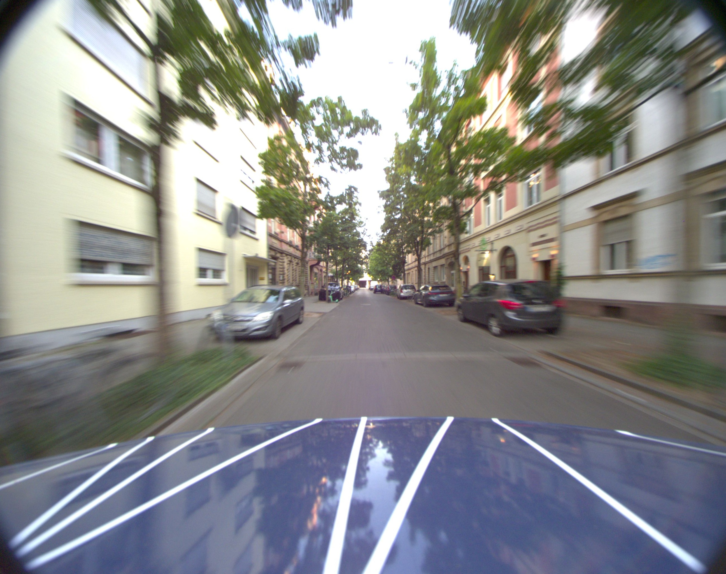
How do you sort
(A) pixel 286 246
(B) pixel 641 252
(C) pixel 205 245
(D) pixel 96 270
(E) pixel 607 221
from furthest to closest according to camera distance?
1. (A) pixel 286 246
2. (C) pixel 205 245
3. (E) pixel 607 221
4. (B) pixel 641 252
5. (D) pixel 96 270

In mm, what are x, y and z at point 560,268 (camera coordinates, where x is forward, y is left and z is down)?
(10734, -8242, -913)

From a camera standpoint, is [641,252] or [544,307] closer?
[544,307]

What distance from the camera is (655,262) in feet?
23.8

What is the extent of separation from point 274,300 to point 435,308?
970cm

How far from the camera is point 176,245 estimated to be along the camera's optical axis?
29.6ft

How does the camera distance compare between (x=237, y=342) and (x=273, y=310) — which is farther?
(x=273, y=310)

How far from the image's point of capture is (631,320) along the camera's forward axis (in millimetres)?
7879

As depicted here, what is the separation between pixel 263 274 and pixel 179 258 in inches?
308

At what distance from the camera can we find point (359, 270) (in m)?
46.2

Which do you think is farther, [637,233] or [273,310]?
[637,233]

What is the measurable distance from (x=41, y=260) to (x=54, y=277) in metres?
0.40

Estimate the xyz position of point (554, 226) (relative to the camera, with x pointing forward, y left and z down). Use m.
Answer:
(11.10, -8.29, -2.76)

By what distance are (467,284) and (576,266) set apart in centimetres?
1174

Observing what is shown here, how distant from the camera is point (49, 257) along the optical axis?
5.41 m

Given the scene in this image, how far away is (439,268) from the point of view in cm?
2804

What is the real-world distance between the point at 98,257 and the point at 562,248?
51.1 ft

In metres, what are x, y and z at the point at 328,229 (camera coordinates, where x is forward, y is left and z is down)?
(12.31, 1.74, -2.92)

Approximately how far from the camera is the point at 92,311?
20.5 feet

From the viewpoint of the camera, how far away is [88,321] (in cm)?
617

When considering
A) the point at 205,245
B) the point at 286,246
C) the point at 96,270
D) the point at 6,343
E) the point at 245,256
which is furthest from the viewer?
the point at 286,246

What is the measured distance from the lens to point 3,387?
222cm

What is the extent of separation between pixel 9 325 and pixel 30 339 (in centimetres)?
43
